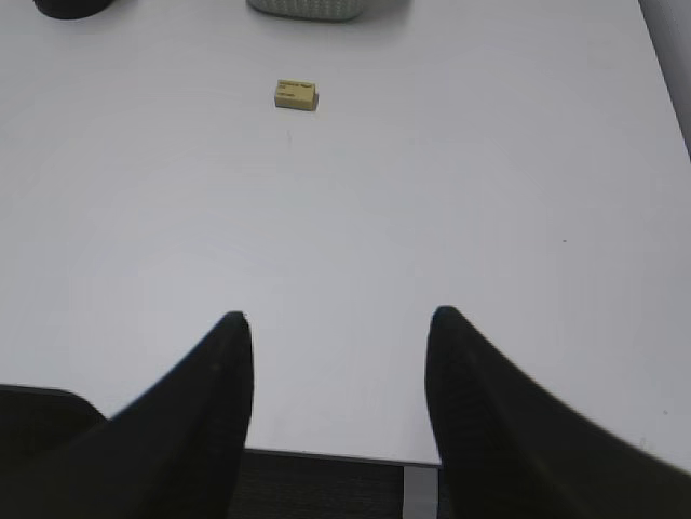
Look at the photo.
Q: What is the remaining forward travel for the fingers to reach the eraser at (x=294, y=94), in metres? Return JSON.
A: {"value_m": 0.346}
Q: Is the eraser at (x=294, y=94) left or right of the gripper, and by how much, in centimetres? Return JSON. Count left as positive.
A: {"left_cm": 3.3}
